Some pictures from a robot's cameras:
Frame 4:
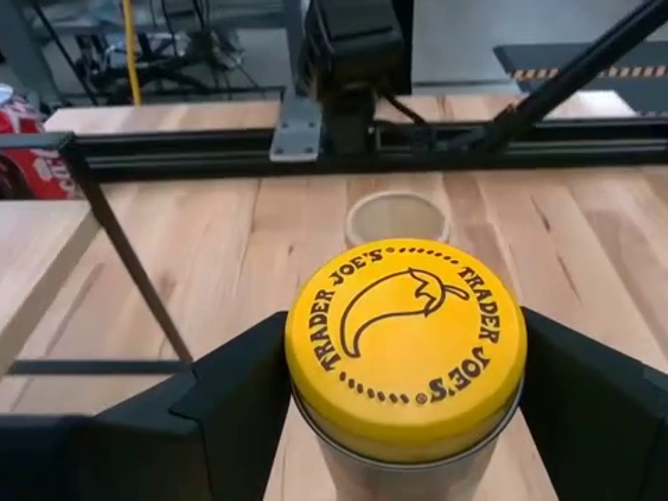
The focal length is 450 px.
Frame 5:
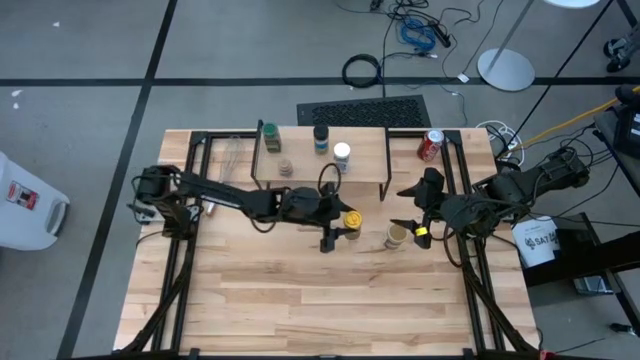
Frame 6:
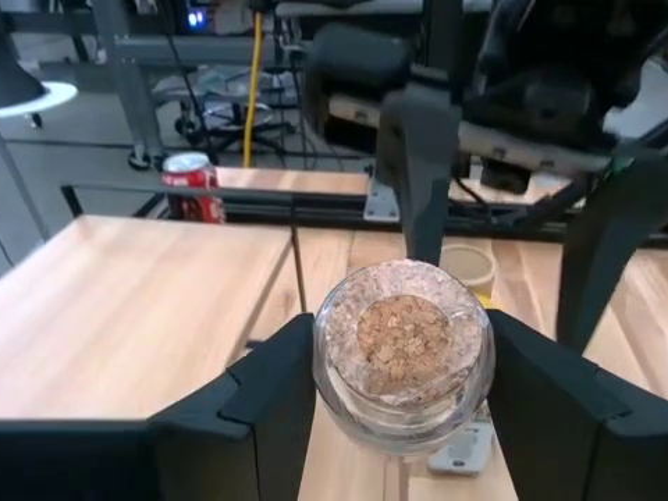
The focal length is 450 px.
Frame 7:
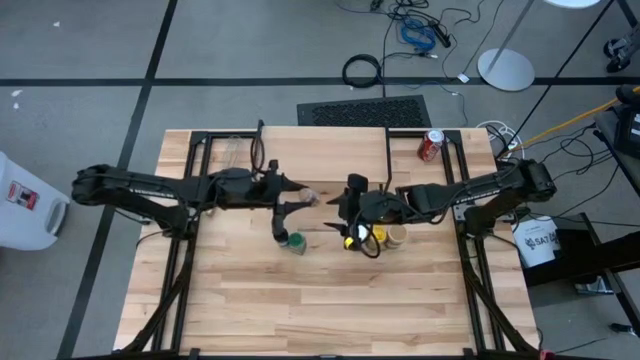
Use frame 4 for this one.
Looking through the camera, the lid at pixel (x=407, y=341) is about 8 centimeters away.
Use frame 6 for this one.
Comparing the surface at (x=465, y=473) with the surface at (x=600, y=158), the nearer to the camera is the surface at (x=600, y=158).
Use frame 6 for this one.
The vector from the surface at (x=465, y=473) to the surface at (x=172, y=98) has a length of 244 centimeters.
